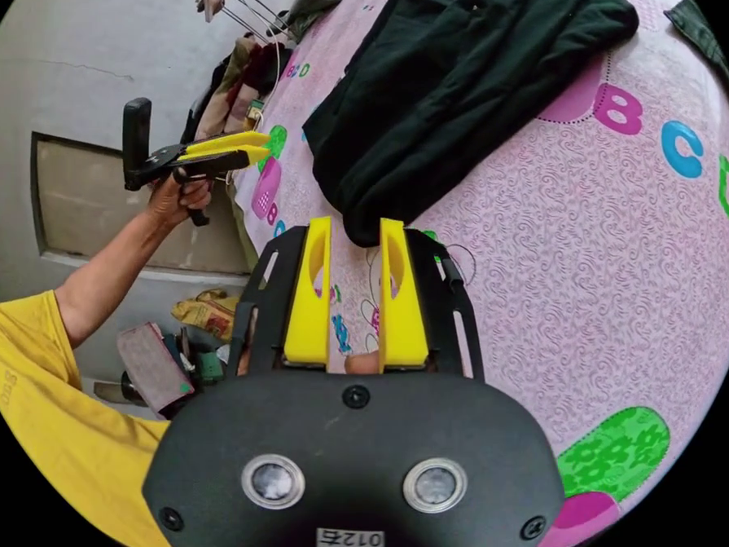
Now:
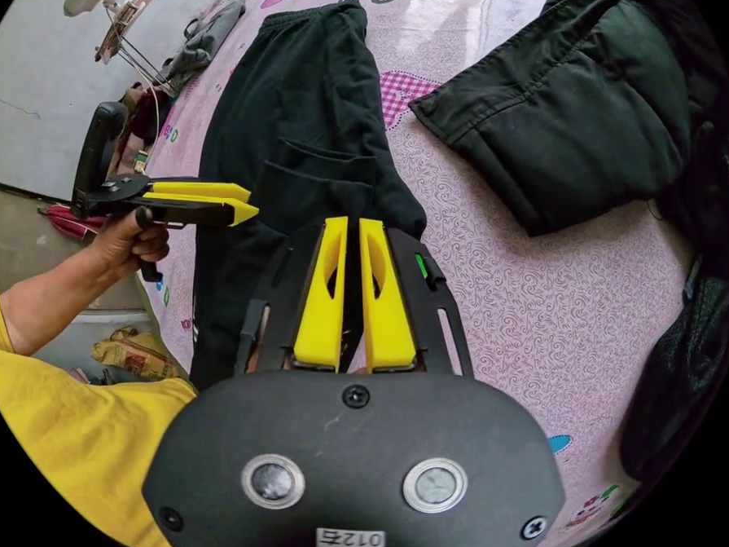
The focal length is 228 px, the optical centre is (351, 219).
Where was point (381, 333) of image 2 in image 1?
moved
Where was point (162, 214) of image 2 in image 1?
moved
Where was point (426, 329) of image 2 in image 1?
on the gripper
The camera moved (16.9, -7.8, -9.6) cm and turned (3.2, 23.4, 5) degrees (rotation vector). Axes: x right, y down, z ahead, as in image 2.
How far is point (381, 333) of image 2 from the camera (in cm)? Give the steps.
Match in image 1: it moved, so can't triangulate
Estimated depth ≈ 6.5 cm
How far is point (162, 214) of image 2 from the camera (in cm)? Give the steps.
Match in image 1: it moved, so can't triangulate
Estimated depth ≈ 15.3 cm
